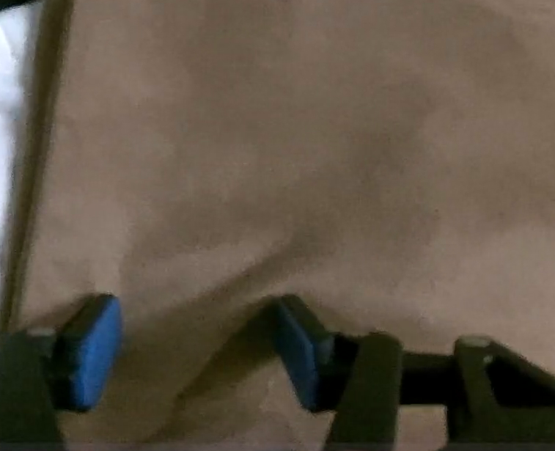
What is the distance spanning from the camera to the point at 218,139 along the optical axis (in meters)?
0.190

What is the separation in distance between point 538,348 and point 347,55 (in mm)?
145

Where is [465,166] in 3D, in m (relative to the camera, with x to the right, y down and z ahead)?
(0.078, -0.023, 0.213)

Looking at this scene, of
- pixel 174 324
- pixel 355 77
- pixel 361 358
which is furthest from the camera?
pixel 355 77

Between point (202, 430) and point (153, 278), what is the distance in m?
0.047

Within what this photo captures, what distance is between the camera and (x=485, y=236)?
0.198 meters

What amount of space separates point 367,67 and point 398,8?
2.10 inches

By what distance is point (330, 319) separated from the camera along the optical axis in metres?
0.167

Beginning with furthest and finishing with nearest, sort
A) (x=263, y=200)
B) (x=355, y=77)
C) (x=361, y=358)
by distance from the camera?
1. (x=355, y=77)
2. (x=263, y=200)
3. (x=361, y=358)

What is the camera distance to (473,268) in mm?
190

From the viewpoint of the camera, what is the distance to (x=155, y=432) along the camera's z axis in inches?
5.59

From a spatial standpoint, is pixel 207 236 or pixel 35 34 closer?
pixel 207 236

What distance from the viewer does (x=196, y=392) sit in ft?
0.487

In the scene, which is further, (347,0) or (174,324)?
(347,0)

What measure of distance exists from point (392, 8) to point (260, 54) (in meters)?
0.085

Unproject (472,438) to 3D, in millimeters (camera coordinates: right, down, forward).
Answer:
(28, 30, 70)

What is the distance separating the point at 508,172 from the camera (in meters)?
0.217

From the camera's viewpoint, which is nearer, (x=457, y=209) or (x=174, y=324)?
(x=174, y=324)

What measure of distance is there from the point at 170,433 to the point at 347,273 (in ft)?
0.248

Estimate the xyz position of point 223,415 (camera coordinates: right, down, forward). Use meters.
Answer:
(-0.014, 0.054, 0.147)

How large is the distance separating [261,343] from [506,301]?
9.4 centimetres

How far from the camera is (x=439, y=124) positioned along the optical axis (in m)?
0.222

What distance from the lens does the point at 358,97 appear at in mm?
218
